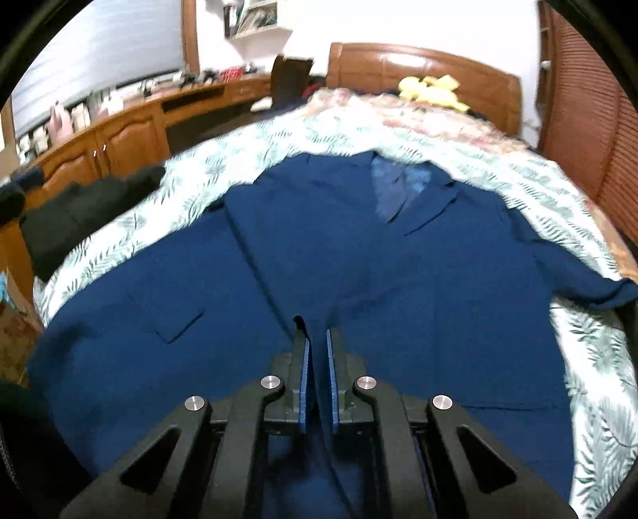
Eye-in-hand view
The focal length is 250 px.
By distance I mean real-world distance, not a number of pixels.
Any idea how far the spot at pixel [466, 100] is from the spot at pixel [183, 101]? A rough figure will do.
Roughly 68 inches.

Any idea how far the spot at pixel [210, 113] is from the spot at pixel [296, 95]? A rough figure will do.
Roughly 21 inches.

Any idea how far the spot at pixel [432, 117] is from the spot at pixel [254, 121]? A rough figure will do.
Roughly 40 inches.

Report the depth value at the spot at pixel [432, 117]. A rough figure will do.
Roughly 42 inches.

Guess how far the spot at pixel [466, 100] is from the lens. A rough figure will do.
Roughly 44 inches.

